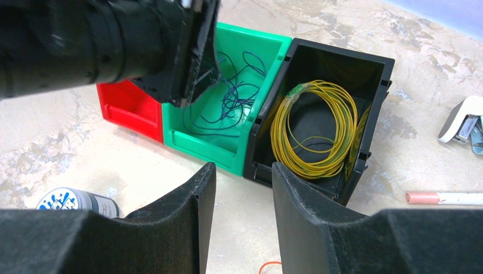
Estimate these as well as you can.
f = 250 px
Hey, is the pen located at (444, 198) within 0.1 meters of your fingertips right now?
(A) Yes
(B) No
Answer: B
